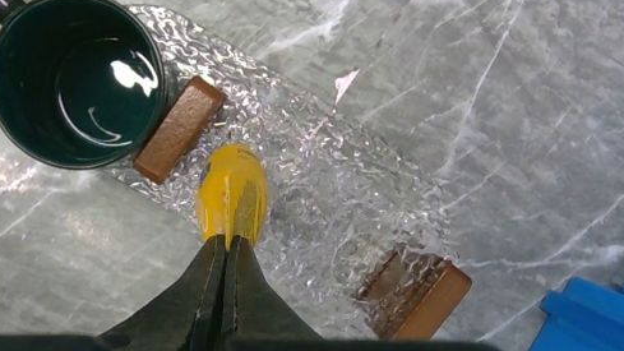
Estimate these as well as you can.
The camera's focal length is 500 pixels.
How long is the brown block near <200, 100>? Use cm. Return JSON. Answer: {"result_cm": 5.7}
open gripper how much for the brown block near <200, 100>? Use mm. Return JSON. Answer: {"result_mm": 19}
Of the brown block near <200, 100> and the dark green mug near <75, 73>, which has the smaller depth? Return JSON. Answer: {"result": "brown block"}
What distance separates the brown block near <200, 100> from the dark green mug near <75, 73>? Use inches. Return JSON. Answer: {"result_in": 4.4}
